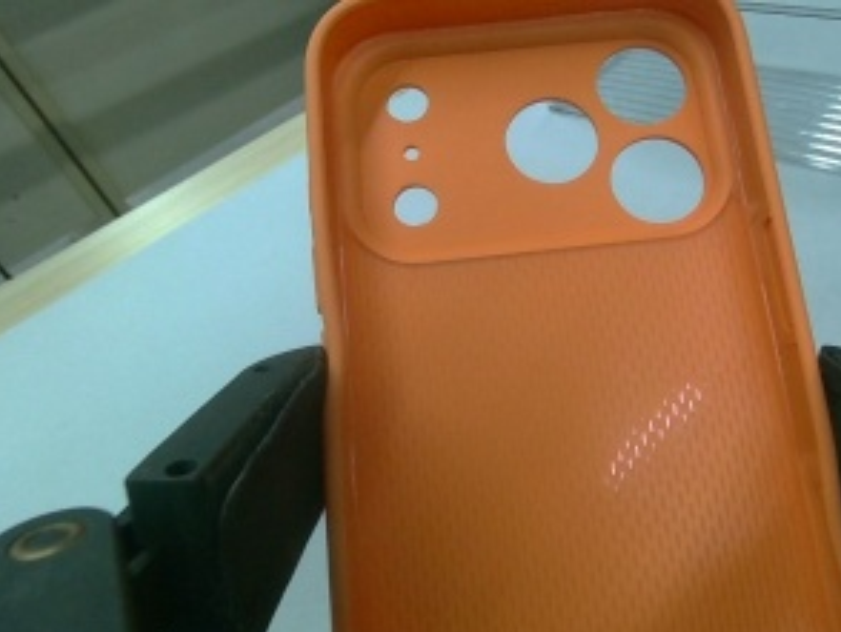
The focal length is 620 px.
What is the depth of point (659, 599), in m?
0.086
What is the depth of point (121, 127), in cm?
130.4
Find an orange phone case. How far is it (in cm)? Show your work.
Location: (587, 524)
Endpoints: (331, 356), (808, 332)
Size in pixels = sqrt((808 - 331)**2 + (356 - 332)**2) = 478 px
Physical size ~ 6.7 cm
Depth = focal length * physical size / size in pixels = 620 * 6.7 / 478 = 8.7 cm
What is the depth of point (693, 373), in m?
0.092
